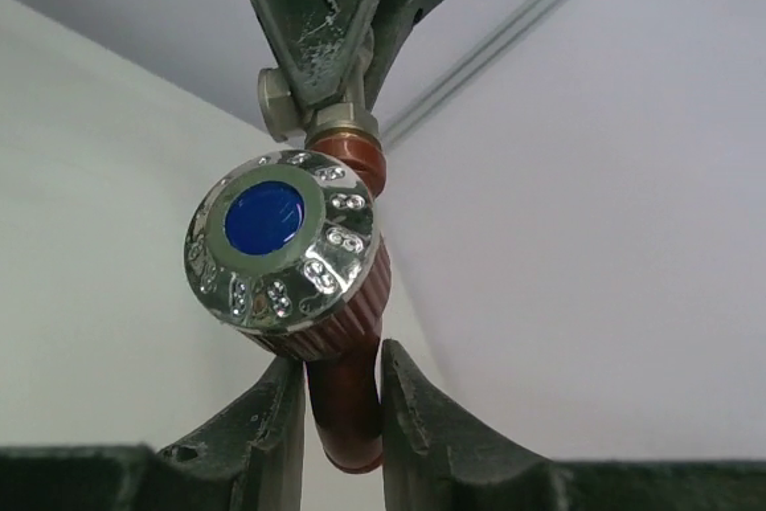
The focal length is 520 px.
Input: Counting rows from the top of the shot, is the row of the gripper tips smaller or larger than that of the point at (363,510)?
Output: smaller
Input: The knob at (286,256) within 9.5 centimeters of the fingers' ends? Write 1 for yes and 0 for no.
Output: 1
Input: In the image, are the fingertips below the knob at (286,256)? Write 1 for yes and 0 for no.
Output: 1
